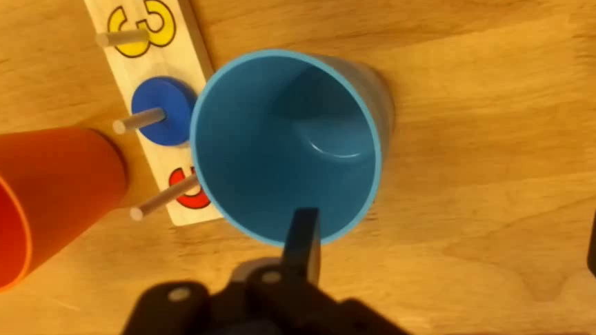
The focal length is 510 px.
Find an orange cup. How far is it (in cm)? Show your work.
Location: (74, 182)
Edges: (17, 132), (33, 269)
Span in the image = √((33 − 17)² + (269 − 132)²) = 138 px
Physical span ≈ 7.2 cm
Depth = focal length × physical span ÷ span in the image = 510 × 7.2 ÷ 138 = 26.6 cm
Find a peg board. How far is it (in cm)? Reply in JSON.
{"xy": [130, 50], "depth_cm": 27.5}
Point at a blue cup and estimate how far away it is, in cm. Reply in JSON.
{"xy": [256, 140], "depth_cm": 24.0}
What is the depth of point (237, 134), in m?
0.225
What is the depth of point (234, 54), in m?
0.275
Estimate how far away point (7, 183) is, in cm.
23.0
